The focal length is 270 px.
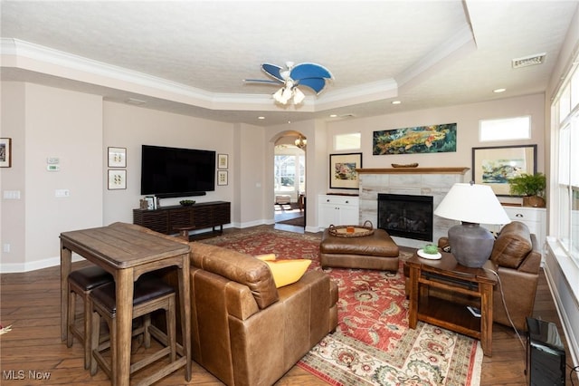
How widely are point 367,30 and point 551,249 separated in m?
3.35

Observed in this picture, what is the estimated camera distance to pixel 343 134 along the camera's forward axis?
6.84 m

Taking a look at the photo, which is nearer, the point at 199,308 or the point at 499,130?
the point at 199,308

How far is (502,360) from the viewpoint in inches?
83.0

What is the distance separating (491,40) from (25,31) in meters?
5.01

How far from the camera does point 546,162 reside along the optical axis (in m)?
4.13

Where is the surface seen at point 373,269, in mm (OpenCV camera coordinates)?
(1218, 1112, 3998)

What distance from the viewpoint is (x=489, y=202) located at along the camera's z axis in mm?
2262

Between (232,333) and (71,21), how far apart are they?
3559 millimetres

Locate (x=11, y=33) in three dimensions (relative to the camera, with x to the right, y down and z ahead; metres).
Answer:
(-3.23, -1.85, 3.19)

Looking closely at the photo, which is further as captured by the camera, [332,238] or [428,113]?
[428,113]

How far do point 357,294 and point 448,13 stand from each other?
3136mm

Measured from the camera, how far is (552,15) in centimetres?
230

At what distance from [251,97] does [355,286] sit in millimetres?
4073

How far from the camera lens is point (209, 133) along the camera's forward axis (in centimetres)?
682

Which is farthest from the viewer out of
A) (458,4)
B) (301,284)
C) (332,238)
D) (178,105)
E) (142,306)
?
(178,105)

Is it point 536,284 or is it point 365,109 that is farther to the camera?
point 365,109

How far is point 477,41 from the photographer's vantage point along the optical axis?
271cm

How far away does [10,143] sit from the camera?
12.9 ft

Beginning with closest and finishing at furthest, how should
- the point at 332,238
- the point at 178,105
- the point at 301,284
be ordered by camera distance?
the point at 301,284, the point at 332,238, the point at 178,105

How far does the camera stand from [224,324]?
67.0 inches

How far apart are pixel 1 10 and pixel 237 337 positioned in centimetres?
386

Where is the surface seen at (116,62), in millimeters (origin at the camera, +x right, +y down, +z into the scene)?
(-2508, -1880, 3979)
